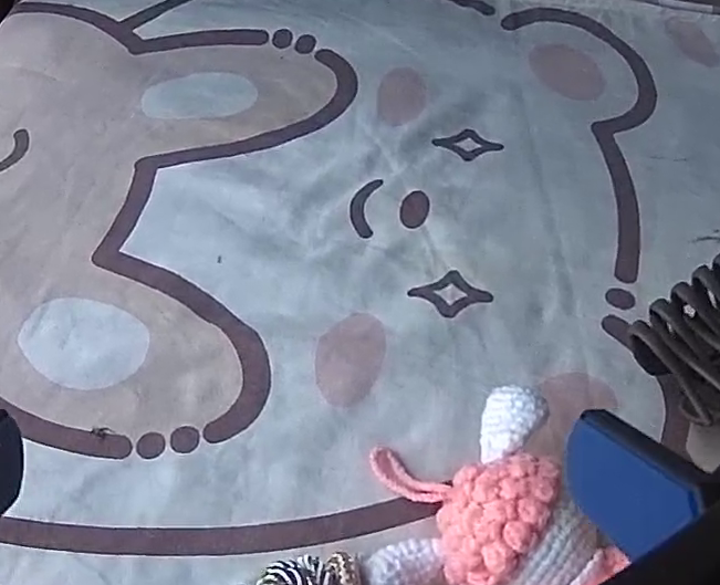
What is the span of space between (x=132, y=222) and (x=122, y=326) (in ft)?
0.208

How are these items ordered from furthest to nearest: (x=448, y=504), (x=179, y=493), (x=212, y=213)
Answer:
1. (x=212, y=213)
2. (x=179, y=493)
3. (x=448, y=504)

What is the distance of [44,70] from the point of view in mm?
476

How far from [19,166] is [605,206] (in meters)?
0.320

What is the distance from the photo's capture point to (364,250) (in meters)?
0.397

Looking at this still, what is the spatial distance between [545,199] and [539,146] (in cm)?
3.9

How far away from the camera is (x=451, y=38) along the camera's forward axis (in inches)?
19.37

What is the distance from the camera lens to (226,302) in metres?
0.376

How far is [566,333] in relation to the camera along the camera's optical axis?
372 millimetres

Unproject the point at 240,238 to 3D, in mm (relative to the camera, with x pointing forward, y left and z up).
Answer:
(399, 58, 26)

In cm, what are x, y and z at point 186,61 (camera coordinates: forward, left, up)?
(47.9, 10.5, 14.0)

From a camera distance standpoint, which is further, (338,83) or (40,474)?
(338,83)

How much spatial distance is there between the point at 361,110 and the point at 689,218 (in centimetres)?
19.2

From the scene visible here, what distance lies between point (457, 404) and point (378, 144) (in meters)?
0.159

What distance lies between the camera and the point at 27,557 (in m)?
0.302

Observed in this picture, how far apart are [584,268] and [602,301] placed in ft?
0.067

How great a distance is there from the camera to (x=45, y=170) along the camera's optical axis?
1.402 ft

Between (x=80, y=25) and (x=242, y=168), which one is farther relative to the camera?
(x=80, y=25)

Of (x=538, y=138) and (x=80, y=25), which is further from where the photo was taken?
(x=80, y=25)

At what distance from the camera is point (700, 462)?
33.3 centimetres

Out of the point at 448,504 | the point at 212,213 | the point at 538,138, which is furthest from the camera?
the point at 538,138

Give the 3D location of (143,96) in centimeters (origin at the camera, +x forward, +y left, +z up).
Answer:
(46.1, 12.6, 11.4)

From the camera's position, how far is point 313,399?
348 millimetres
